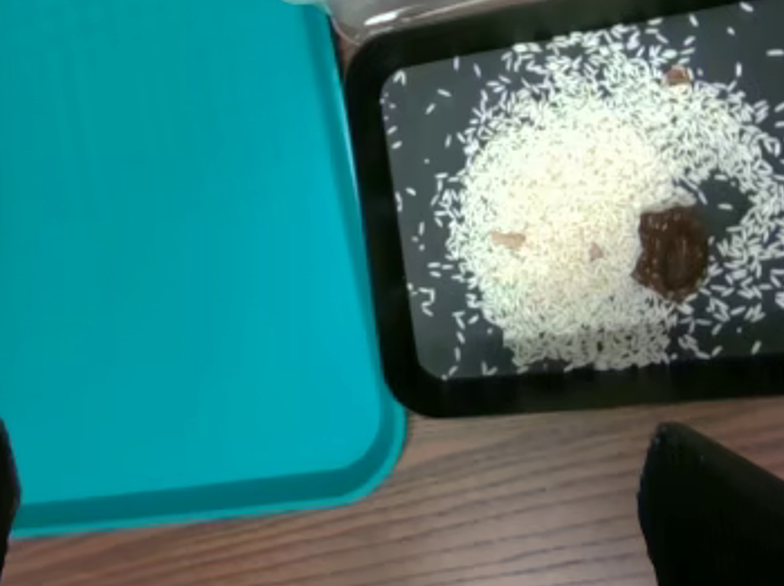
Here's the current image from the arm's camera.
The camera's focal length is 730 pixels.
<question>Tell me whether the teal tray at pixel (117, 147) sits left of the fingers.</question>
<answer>Yes.</answer>
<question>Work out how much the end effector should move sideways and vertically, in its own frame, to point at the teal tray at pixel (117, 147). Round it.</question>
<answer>Left 13 cm and down 9 cm.</answer>
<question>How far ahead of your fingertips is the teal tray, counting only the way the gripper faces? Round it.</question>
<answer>Roughly 34 cm.</answer>
